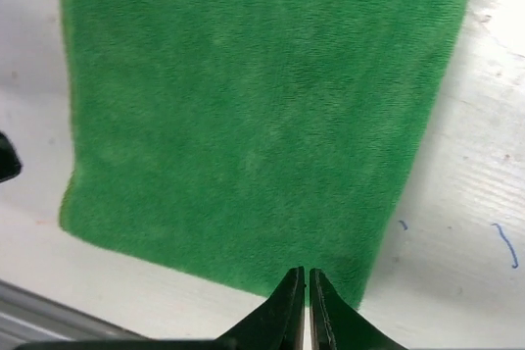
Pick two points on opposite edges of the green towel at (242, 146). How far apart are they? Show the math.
Real span ≈ 14.8 cm
Opposite edges: (76, 146), (417, 147)
Span in pixels = sqrt((417 - 76)^2 + (147 - 146)^2) = 341 px
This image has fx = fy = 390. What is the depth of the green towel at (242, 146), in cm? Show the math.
Depth = focal length * real span / span in pixels = 390 * 14.8 / 341 = 16.9 cm
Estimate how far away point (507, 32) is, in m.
0.132
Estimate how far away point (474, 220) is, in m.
0.163
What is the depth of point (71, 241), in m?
0.216
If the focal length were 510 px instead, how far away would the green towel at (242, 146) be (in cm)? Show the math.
Depth = focal length * real span / span in pixels = 510 * 14.8 / 341 = 22.1 cm
